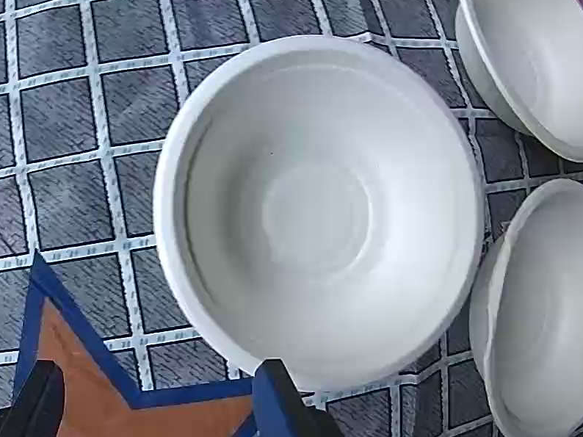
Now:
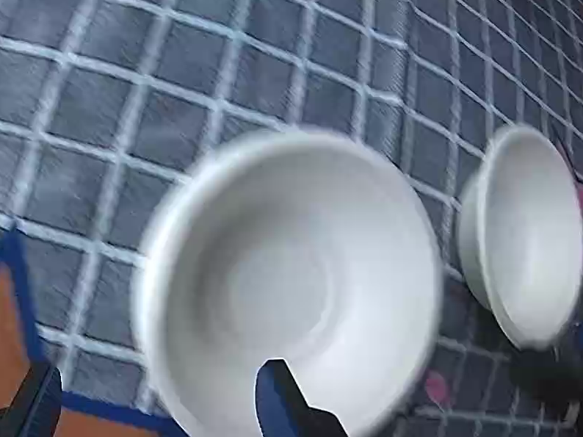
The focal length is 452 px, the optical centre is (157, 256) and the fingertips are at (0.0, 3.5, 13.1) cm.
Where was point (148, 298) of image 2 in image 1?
[171, 272]
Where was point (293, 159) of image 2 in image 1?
[251, 80]
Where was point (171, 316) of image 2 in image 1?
[203, 280]
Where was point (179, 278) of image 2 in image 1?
[195, 241]
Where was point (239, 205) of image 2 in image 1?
[232, 145]
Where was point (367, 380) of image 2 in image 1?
[435, 261]
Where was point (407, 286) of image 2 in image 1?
[431, 151]
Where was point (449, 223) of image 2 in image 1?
[453, 65]
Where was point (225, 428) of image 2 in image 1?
[316, 365]
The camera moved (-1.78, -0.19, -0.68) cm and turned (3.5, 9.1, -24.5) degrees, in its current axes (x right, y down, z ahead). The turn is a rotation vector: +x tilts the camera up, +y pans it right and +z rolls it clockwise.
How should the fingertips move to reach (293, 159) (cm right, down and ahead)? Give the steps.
Same point in image 1: (251, 80)
Lens distortion: too large to triangulate
Depth by eye ≈ 17.0 cm
Right of the camera ≈ 5.4 cm
Down from the camera ≈ -3.9 cm
From the fingertips = (right, down, depth) − fingertips = (5.4, -3.9, 17.0) − (0.0, 3.5, 13.1) = (5.4, -7.4, 3.9) cm
Is that point where the fingertips would close? no
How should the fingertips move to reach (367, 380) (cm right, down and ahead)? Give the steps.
Same point in image 1: (435, 261)
Lens distortion: too large to triangulate
Depth by eye ≈ 18.2 cm
Right of the camera ≈ 9.4 cm
Down from the camera ≈ 5.5 cm
From the fingertips = (right, down, depth) − fingertips = (9.4, 5.5, 18.2) − (0.0, 3.5, 13.1) = (9.4, 2.0, 5.1) cm
Is that point where the fingertips would close? no
